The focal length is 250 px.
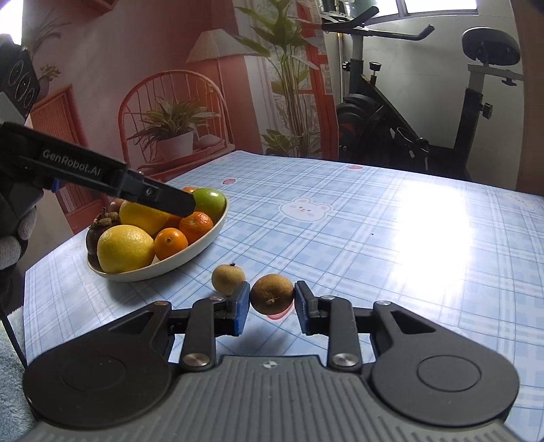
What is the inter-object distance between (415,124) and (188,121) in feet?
3.454

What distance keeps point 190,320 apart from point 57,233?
1099mm

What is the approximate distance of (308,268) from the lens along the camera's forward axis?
0.217 meters

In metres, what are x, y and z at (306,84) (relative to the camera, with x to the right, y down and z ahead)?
(0.154, -0.587, 0.949)

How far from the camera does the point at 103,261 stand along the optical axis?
20.7cm

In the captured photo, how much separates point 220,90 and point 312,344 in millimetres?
912

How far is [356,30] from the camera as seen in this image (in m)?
0.748

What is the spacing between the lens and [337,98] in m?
1.132

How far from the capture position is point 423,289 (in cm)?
16.5

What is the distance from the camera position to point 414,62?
2.916 ft

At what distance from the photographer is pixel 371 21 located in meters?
1.010

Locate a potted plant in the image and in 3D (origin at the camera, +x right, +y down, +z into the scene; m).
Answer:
[173,135], at (-0.345, -0.316, 0.829)

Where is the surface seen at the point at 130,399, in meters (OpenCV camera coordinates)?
(-0.029, 0.037, 0.038)

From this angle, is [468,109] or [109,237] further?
[468,109]

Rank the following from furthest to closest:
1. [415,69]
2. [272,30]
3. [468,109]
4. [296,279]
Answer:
[415,69] → [272,30] → [468,109] → [296,279]

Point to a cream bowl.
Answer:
[190,248]

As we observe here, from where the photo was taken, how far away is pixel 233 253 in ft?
0.836

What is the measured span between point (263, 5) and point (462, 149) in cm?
92.4

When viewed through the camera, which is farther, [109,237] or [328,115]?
[328,115]

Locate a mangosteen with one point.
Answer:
(99,231)
